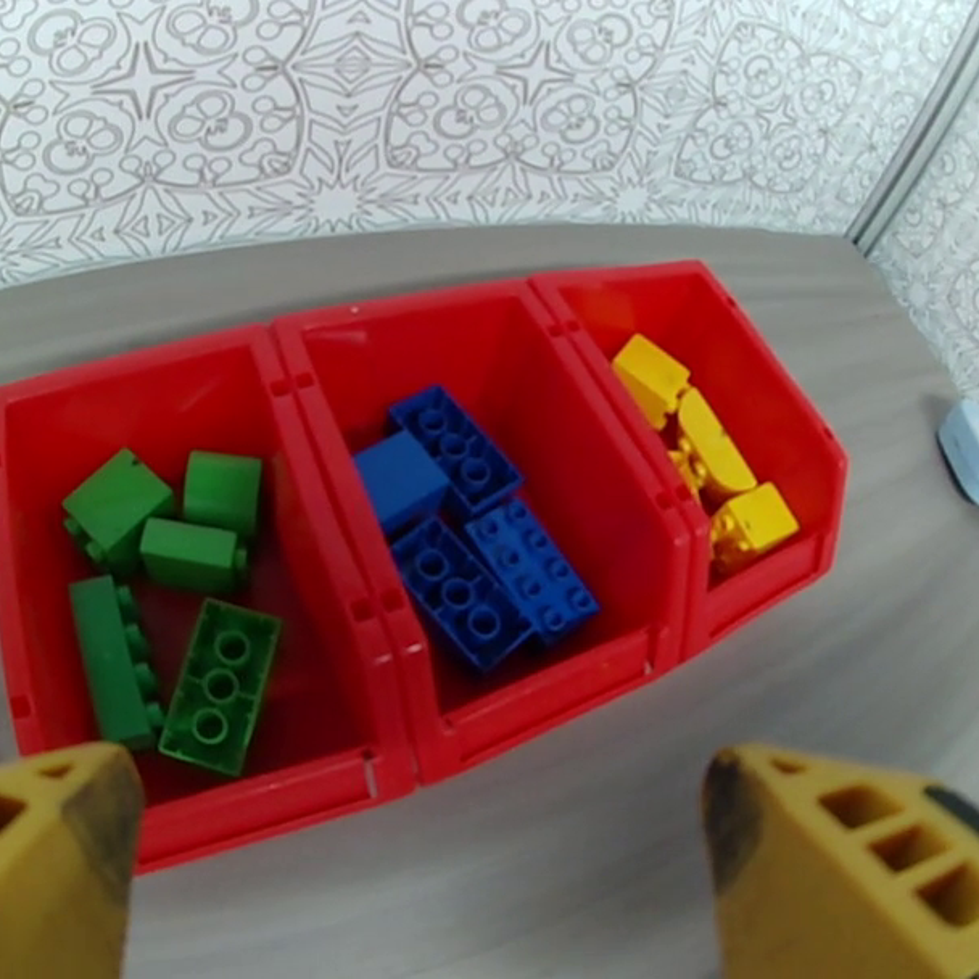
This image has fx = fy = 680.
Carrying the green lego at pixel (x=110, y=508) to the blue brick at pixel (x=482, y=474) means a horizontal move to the right in the frame.
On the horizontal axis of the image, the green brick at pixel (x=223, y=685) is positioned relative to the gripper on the left.
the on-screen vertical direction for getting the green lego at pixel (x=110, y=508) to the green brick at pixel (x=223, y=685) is down
